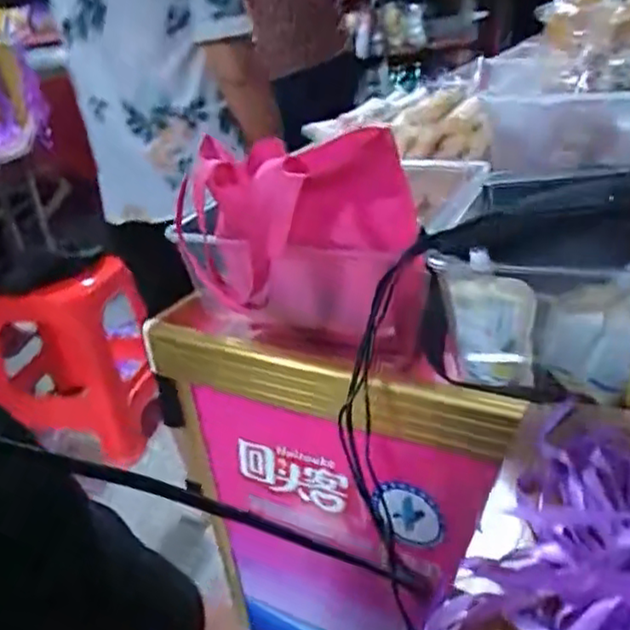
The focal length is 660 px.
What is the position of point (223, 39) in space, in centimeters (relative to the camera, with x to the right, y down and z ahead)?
(-14.4, -43.3, 103.8)

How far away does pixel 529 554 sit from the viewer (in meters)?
0.387

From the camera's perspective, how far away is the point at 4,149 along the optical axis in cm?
196.3

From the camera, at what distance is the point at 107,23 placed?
3.588 feet

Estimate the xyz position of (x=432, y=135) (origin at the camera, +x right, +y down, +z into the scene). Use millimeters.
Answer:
(162, -248, 913)

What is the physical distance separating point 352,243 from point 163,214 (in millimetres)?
599

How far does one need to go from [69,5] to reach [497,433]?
1.013m

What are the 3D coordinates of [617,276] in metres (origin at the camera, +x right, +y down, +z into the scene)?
(0.239, -0.031, 0.522)

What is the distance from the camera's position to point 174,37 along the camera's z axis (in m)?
1.059

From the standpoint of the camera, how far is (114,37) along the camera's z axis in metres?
1.097

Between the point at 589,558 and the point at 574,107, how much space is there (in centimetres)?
53.5

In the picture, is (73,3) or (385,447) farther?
(73,3)

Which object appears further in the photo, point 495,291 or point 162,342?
point 162,342

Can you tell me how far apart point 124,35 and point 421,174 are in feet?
1.850

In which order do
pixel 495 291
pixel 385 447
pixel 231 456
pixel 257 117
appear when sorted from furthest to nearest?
pixel 257 117 > pixel 231 456 > pixel 385 447 > pixel 495 291

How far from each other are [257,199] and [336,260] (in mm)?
98

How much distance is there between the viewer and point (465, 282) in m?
0.599

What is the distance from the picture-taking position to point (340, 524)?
0.801 m

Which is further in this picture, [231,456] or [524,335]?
[231,456]

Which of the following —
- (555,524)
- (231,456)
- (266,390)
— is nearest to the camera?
(555,524)

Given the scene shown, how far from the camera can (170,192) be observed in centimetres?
112.7

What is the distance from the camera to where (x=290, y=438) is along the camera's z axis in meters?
0.770

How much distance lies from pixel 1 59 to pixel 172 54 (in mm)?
1156
